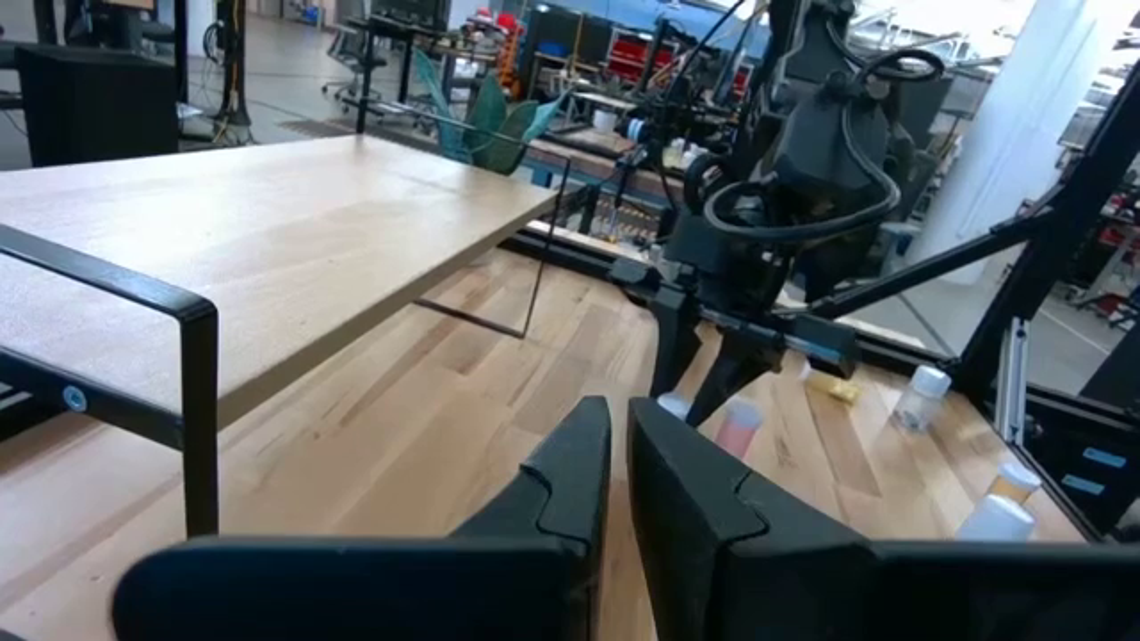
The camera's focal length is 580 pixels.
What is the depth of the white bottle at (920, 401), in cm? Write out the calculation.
Actual size ~ 6.9 cm
Edges: (907, 428), (936, 369)
Size in pixels = sqrt((936 - 907)**2 + (428 - 369)**2) = 66 px
Depth = focal length * actual size / size in pixels = 580 * 6.9 / 66 = 60.6 cm
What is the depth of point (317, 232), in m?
0.286
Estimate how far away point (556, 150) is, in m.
1.770
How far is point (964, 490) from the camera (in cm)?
50.8
